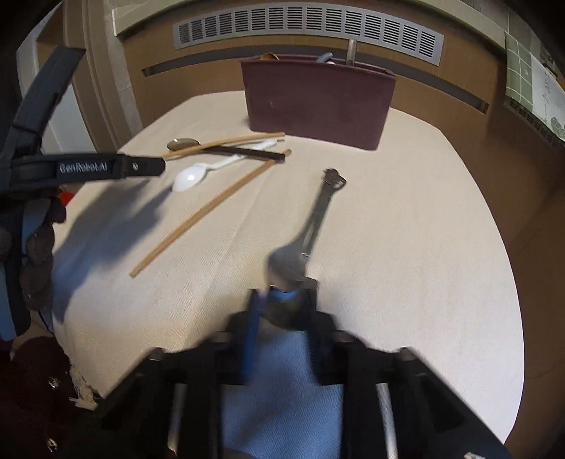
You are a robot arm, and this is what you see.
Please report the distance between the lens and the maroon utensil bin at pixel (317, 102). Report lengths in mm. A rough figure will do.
about 216mm
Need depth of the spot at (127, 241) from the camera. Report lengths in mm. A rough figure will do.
about 164mm
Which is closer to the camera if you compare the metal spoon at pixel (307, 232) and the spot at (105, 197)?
the metal spoon at pixel (307, 232)
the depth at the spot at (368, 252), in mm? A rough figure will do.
about 155mm
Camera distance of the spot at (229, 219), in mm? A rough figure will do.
about 176mm
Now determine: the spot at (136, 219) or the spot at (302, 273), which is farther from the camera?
the spot at (136, 219)
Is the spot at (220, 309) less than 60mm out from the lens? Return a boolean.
false
